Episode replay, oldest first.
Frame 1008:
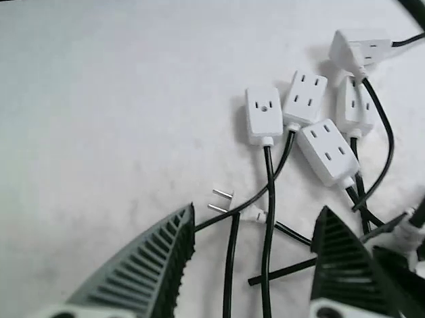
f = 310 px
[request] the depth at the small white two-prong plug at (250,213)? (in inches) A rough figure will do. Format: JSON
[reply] {"estimate_in": 9}
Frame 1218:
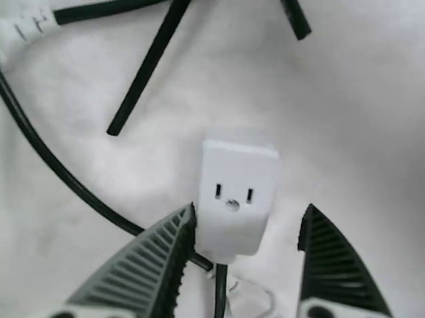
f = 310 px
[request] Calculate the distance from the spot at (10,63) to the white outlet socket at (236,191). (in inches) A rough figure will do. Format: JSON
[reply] {"estimate_in": 4}
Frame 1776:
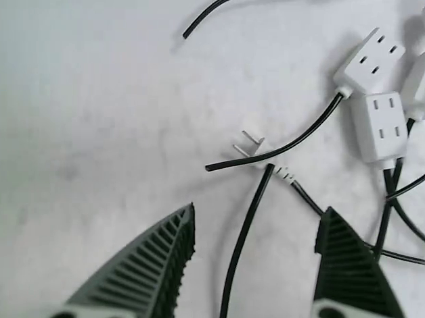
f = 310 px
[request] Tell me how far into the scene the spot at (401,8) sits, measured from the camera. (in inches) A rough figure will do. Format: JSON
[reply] {"estimate_in": 9}
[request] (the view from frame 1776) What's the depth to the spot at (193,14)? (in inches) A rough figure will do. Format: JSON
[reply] {"estimate_in": 9}
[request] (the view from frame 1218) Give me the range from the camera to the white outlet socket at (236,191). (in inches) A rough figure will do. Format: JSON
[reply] {"estimate_in": 4}
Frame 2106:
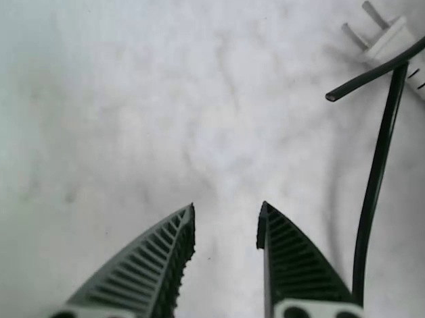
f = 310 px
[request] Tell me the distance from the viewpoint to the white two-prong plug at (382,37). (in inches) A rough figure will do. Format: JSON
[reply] {"estimate_in": 5}
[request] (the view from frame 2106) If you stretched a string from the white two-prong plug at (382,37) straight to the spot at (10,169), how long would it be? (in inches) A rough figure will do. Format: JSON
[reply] {"estimate_in": 7}
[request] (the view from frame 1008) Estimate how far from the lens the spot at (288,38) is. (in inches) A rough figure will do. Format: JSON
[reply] {"estimate_in": 11}
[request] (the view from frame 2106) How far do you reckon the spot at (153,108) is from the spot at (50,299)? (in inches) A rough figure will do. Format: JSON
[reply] {"estimate_in": 4}
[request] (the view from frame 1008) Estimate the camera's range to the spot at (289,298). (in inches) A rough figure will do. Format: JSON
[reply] {"estimate_in": 8}
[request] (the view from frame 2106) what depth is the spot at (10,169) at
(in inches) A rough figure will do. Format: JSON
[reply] {"estimate_in": 6}
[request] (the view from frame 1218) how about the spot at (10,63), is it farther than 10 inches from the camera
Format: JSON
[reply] {"estimate": false}
